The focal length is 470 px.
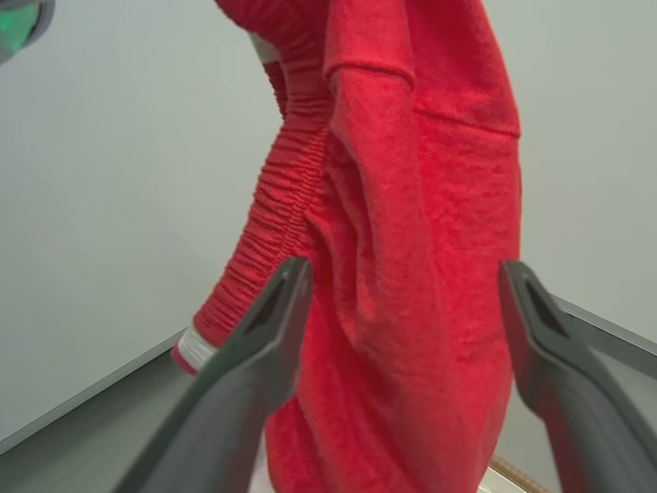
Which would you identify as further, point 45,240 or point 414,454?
point 45,240

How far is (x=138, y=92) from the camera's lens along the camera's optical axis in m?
0.498

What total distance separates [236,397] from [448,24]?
10.1 centimetres

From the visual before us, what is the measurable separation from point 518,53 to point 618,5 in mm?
124

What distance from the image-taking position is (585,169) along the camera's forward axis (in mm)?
556

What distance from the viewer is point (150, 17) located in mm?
474

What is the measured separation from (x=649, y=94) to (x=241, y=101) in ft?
1.558

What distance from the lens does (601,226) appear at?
1.882 ft

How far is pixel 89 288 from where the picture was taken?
55.0 centimetres

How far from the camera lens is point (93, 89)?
1.534ft

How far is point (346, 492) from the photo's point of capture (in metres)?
0.142

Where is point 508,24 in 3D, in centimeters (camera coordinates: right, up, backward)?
(22.2, 27.5, -54.4)

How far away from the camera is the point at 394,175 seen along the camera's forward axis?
0.114 meters

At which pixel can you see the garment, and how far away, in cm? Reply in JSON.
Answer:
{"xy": [396, 176], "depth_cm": 11.4}

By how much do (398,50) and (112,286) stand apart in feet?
1.757

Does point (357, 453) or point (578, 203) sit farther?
point (578, 203)

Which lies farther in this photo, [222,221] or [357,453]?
[222,221]

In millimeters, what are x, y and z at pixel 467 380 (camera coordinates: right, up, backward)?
(43, -42, -141)
